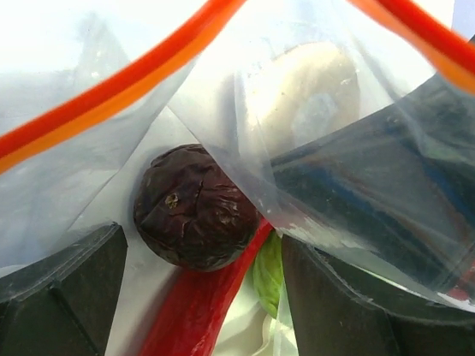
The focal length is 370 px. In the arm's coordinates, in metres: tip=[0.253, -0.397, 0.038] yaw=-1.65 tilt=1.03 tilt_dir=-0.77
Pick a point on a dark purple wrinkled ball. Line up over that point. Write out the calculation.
Dark purple wrinkled ball: at (194, 218)
Going straight down, the gripper lands at: (201, 233)
Gap right in the picture ≈ -0.006 m
Gap up in the picture ≈ 0.008 m
Picture right, in the arm's axes = (cos(yaw), sin(yaw)) = (cos(-1.65), sin(-1.65)) = (-0.079, -0.997)
Picture up, in the arm's axes = (-sin(yaw), cos(yaw)) = (0.997, -0.079)
Move = gap right × picture right + gap up × picture up = -0.006 × (-0.079, -0.997) + 0.008 × (0.997, -0.079) = (0.008, 0.005) m
Goal = tip + move = (0.253, -0.397) + (0.008, 0.005) = (0.261, -0.392) m
Distance to move = √(0.008² + 0.005²) = 0.009 m
Lined up already (within 0.02 m)? 0.009 < 0.02, so yes
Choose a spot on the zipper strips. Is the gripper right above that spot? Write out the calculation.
Zipper strips: at (60, 124)
Going straight down, the gripper lands at: (201, 233)
Gap right in the picture ≈ -0.043 m
Gap up in the picture ≈ 0.044 m
Picture right, in the arm's axes = (cos(yaw), sin(yaw)) = (cos(-1.65), sin(-1.65)) = (-0.079, -0.997)
Picture up, in the arm's axes = (-sin(yaw), cos(yaw)) = (0.997, -0.079)
Move = gap right × picture right + gap up × picture up = -0.043 × (-0.079, -0.997) + 0.044 × (0.997, -0.079) = (0.047, 0.039) m
Goal = tip + move = (0.253, -0.397) + (0.047, 0.039) = (0.300, -0.358) m
Distance to move = √(0.047² + 0.039²) = 0.061 m
Lined up (within 0.02 m)? 0.061 ≥ 0.02, so no
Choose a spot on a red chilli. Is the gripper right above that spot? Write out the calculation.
Red chilli: at (187, 324)
Going straight down, the gripper lands at: (201, 233)
Gap right in the picture ≈ 0.005 m (as if seen from straight overhead; perspective puts the point's pixel left of the landing spot)
Gap up in the picture ≈ -0.046 m
Picture right, in the arm's axes = (cos(yaw), sin(yaw)) = (cos(-1.65), sin(-1.65)) = (-0.079, -0.997)
Picture up, in the arm's axes = (-sin(yaw), cos(yaw)) = (0.997, -0.079)
Move = gap right × picture right + gap up × picture up = 0.005 × (-0.079, -0.997) + (-0.046) × (0.997, -0.079) = (-0.046, -0.001) m
Goal = tip + move = (0.253, -0.397) + (-0.046, -0.001) = (0.207, -0.398) m
Distance to move = √((-0.046)² + (-0.001)²) = 0.046 m
Lined up (within 0.02 m)? 0.046 ≥ 0.02, so no
